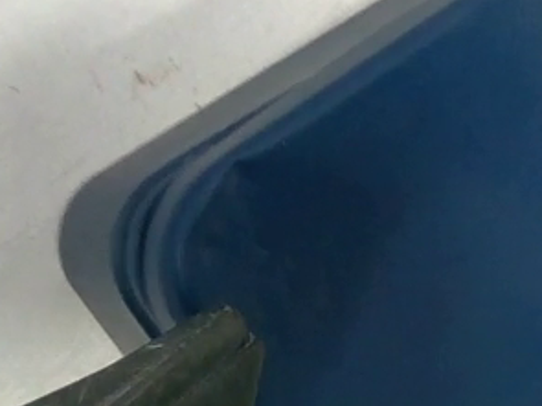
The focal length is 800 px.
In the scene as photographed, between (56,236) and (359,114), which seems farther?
(56,236)

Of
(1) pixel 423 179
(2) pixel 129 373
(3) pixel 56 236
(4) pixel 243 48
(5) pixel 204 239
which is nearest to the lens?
(2) pixel 129 373

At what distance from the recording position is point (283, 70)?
24.9 cm

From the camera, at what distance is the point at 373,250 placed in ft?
0.611

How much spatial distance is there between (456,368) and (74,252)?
105 mm

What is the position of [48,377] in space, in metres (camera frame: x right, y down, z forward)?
(-0.056, 0.046, 0.222)

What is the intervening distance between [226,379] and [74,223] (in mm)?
103

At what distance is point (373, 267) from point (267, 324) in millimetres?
30

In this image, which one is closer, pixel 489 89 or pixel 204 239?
pixel 204 239

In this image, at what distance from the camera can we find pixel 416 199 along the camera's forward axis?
0.191m

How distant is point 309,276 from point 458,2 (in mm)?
81

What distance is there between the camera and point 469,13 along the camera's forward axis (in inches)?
7.85

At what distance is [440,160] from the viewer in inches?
7.67

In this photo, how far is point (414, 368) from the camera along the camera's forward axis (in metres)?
0.192

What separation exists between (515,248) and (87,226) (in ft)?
0.376

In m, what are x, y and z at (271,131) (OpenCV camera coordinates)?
(0.001, -0.015, 0.175)

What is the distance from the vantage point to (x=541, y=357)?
0.696 ft

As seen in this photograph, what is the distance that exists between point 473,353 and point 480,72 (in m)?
0.073

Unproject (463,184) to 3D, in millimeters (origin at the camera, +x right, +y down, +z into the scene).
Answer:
(49, -5, 198)

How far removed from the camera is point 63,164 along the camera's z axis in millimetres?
224

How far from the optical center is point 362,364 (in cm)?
18.5

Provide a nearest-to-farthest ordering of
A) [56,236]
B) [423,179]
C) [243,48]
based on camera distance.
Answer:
[423,179], [56,236], [243,48]

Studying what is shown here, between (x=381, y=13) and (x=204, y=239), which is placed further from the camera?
(x=381, y=13)
